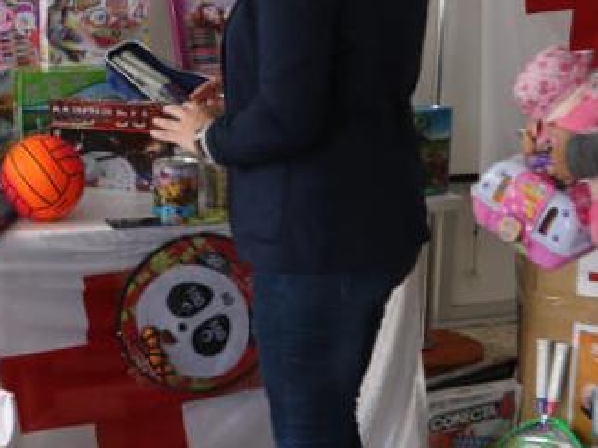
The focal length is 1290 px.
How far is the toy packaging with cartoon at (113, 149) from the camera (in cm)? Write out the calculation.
Endpoints: (48, 110), (160, 109)
True size ~ 20.1 cm
Apparent size = sqrt((160 - 48)**2 + (110 - 109)**2) = 112 px
Depth = focal length * true size / apparent size = 1290 * 20.1 / 112 = 231.5 cm
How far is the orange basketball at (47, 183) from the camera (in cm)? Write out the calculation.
Endpoints: (42, 132), (42, 222)
True size ~ 15.3 cm
Apparent size = 222 - 132 = 90 px
Depth = focal length * true size / apparent size = 1290 * 15.3 / 90 = 219.3 cm
